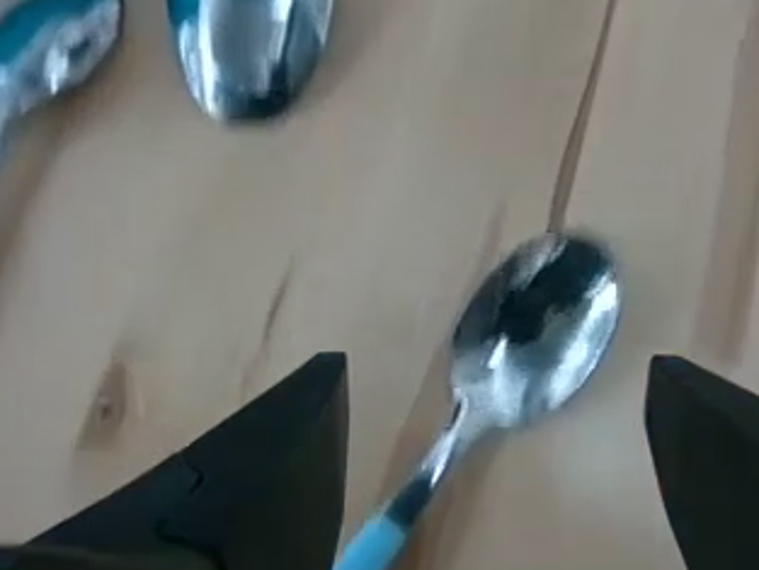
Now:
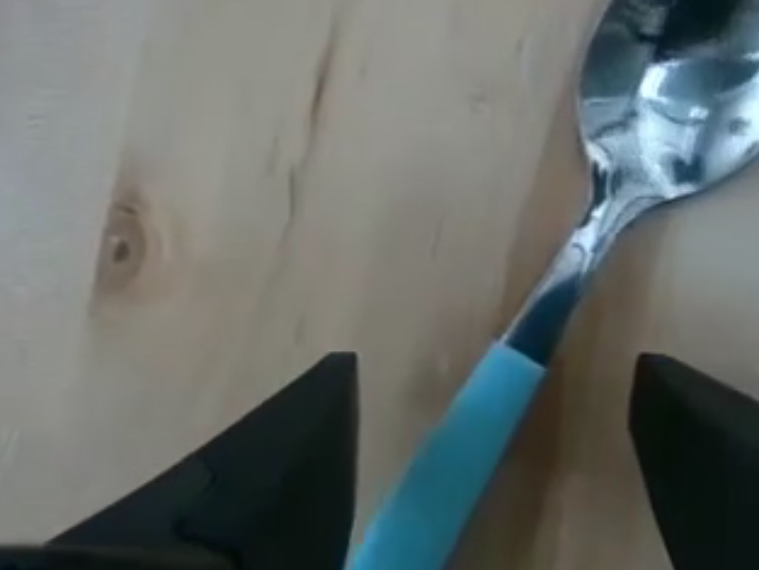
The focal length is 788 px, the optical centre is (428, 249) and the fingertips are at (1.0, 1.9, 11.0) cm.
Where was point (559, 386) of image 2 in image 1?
[417, 549]
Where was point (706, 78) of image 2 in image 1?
[533, 350]
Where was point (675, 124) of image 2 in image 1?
[510, 379]
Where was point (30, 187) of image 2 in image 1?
[41, 352]
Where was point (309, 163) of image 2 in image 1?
[260, 359]
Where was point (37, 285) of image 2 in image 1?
[34, 426]
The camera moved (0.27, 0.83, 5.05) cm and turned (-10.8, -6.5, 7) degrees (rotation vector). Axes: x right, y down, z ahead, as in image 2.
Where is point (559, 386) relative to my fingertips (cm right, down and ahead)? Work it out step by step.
Same point in image 1: (417, 549)
Lens distortion: small
Without the rotation = (417, 549) rotated by (10.8, 6.5, -7) degrees = (531, 384)
Parallax in x = 531 - 559 = -28 px
Pixels from centre = 531 - 428 = 103 px
Depth = (focal length * move right - pixels from centre * move ahead) / parallax = (788 * 0.27 - 103 * 5.05) / (-28) = (212.76 - 520.15) / (-28) = -307.39 / (-28) = 11.0 cm
Right of the camera = (x - centre x) * depth / focal length = (559 - 428) * 11.0 / 788 = 1.8 cm
Down from the camera = (y - centre y) * depth / focal length = (386 - 249) * 11.0 / 788 = 1.9 cm
Offset = (right, down, depth) - fingertips = (1.8, 1.9, 11.0) - (1.0, 1.9, 11.0) = (0.8, 0.0, 0.0) cm
If I closed now, would that point be between the fingertips? yes
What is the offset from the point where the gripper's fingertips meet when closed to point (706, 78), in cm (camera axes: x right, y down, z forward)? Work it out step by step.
Same point in image 1: (533, 350)
Lens distortion: small
Without the rotation = (533, 350) rotated by (10.8, 6.5, -7) degrees = (628, 182)
Parallax in y = 182 - 78 = 104 px
Pixels from centre = 182 - 249 = -67 px
Depth = (focal length * move down - pixels from centre * move ahead) / parallax = (788 * 0.83 - (-67) * 5.05) / 104 = (654.04 - (-338.35)) / 104 = 992.39 / 104 = 9.5 cm
Right of the camera = (x - centre x) * depth / focal length = (706 - 428) * 9.5 / 788 = 3.4 cm
Down from the camera = (y - centre y) * depth / focal length = (78 - 249) * 9.5 / 788 = -2.1 cm
Offset = (right, down, depth) - fingertips = (3.4, -2.1, 9.5) - (1.0, 1.9, 11.0) = (2.4, -4.0, -1.5) cm
If I closed now, would that point be between the fingertips? no
